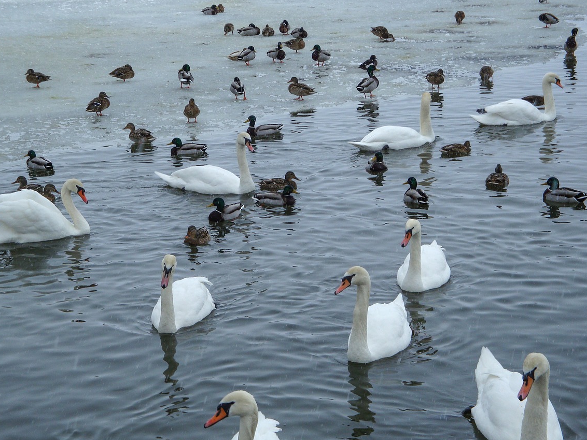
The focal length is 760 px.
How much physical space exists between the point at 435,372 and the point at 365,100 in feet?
39.2

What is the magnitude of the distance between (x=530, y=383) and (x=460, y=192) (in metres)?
6.81

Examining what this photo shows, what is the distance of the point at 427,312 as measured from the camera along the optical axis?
28.4ft

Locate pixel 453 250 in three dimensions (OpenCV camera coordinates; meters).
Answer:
(2.14, 0.41, 10.18)

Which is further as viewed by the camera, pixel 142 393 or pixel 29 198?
pixel 29 198

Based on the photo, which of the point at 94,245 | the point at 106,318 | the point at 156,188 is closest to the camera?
the point at 106,318

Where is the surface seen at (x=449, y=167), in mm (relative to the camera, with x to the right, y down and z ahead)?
(2811, -945, 13676)

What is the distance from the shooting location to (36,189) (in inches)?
496

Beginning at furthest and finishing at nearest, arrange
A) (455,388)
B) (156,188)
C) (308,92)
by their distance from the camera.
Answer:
(308,92) → (156,188) → (455,388)

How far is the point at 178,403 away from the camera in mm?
7019

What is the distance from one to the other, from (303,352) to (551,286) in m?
3.20

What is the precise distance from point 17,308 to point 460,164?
820 cm

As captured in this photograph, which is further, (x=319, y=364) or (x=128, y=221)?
(x=128, y=221)

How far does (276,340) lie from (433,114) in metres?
10.4

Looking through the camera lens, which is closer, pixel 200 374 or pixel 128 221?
pixel 200 374

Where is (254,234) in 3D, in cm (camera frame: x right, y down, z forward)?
(-58, 21, 1121)

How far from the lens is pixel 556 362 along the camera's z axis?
741cm

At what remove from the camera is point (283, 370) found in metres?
7.45

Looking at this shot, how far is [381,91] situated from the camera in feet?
62.5

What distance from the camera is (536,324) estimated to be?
816 cm

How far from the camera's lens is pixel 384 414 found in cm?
681

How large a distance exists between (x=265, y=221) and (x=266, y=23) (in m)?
17.3

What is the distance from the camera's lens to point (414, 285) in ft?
29.5
